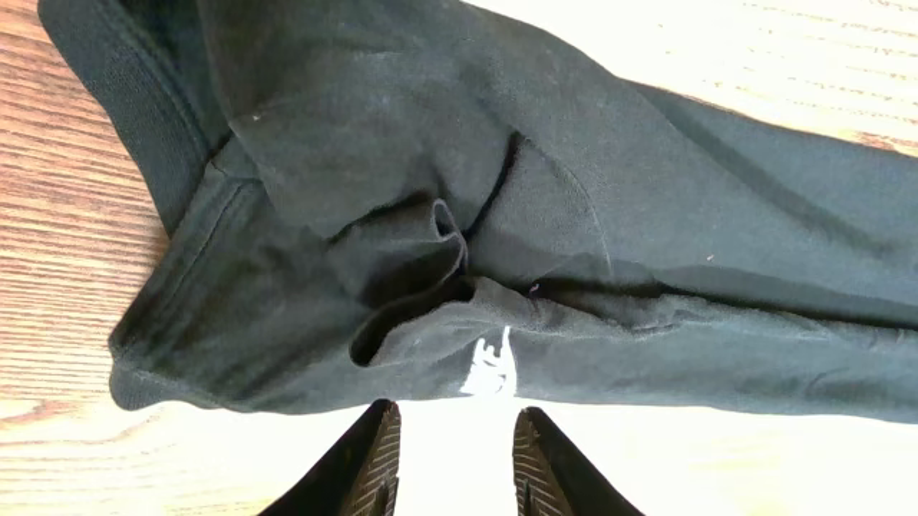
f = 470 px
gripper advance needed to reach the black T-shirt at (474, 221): 8.3 centimetres.
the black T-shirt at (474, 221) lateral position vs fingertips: Right by 0.5 centimetres.
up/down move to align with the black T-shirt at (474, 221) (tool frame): Up by 1.2 centimetres.
